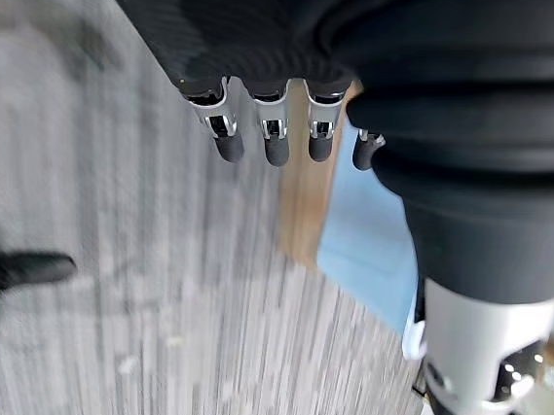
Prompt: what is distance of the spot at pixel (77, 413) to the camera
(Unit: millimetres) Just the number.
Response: 602

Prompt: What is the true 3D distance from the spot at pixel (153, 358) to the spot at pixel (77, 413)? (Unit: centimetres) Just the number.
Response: 16.0

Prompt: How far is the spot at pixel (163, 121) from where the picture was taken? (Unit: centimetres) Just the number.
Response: 52.1

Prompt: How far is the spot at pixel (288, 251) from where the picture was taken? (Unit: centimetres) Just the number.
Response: 73.6

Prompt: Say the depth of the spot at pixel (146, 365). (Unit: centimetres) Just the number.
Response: 65.7

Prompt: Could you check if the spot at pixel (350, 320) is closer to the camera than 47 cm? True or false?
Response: false

